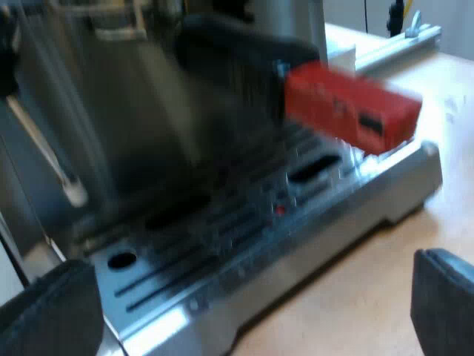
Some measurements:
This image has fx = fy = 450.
- How far does the red-ended holder extend at its longest?
- 4.9 centimeters
- Who's farther from the camera here, the red-ended holder or the steel drip tray?
- the steel drip tray
- How wide is the red-ended holder where the fingers would close on it?
- 2.3 centimeters
